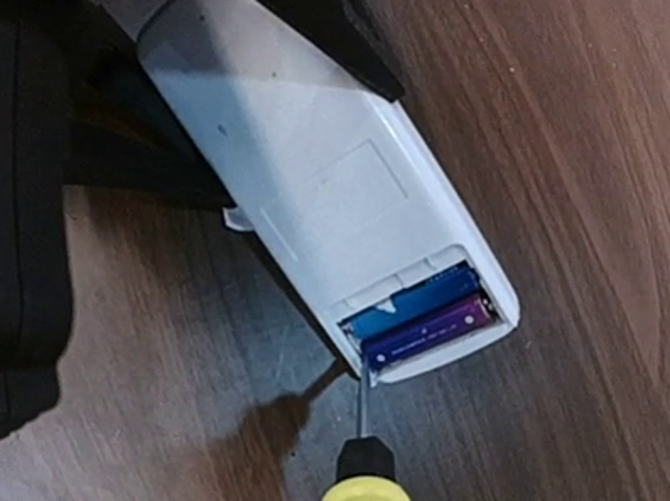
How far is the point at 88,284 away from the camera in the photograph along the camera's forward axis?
6.69 inches

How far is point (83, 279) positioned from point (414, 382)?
0.113 meters

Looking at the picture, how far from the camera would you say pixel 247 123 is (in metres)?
0.149

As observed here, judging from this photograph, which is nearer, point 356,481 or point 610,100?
point 356,481

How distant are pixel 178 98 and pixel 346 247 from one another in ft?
0.204

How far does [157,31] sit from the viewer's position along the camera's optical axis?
14.5cm

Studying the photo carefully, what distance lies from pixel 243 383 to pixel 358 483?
0.259 feet

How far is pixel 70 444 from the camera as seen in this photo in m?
0.161

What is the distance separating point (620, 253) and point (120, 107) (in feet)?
0.619

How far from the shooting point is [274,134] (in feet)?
0.486

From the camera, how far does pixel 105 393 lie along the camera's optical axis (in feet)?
0.545

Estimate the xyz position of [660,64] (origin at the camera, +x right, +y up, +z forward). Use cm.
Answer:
(15.2, 9.1, 23.1)

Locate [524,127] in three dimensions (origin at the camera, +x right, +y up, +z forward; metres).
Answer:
(0.072, 0.048, 0.209)

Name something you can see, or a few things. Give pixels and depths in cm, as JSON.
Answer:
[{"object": "purplish battery", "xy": [429, 334], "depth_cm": 16.1}]

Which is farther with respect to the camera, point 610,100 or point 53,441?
point 610,100

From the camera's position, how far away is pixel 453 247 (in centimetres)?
14.7

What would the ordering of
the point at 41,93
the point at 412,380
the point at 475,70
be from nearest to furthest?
the point at 41,93 → the point at 412,380 → the point at 475,70

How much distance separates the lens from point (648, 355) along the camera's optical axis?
20.7 cm
